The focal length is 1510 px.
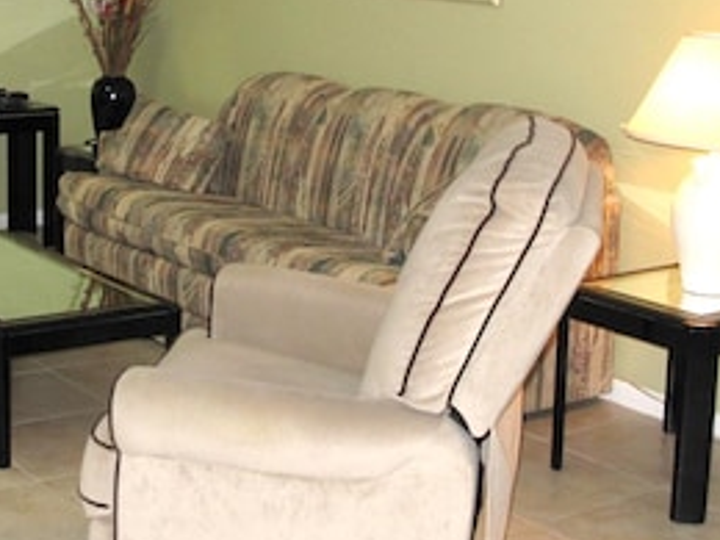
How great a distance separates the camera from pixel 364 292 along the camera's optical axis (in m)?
3.52

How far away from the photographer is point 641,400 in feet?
15.4

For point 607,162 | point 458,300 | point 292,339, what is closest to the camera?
point 458,300

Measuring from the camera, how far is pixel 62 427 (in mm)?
4418

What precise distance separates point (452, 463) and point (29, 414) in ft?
6.66

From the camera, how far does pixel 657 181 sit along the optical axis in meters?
4.48

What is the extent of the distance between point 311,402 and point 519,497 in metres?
1.27

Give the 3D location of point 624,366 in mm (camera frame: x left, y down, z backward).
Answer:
(-815, 295, -4745)

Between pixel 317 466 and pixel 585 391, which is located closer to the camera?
pixel 317 466

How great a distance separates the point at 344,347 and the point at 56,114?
3.51 m

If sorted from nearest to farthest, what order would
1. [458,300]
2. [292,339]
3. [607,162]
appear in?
[458,300], [292,339], [607,162]

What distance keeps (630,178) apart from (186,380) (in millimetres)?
2041

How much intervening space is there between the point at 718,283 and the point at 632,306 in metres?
0.25

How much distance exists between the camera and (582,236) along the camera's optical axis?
2.86 meters

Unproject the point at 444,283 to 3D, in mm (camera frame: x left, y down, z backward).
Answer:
(-156, 24, -2828)

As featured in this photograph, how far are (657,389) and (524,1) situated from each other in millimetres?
1279

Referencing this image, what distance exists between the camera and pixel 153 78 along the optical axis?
6.85 m

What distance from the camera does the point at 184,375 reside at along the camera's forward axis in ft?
9.82

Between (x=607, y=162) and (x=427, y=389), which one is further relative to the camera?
(x=607, y=162)

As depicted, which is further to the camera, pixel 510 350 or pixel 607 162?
pixel 607 162

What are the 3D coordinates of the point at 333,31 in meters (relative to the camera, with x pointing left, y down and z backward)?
(0.10, -0.90, -5.70)

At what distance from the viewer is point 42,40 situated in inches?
276

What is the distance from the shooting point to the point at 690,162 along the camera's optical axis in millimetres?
4388
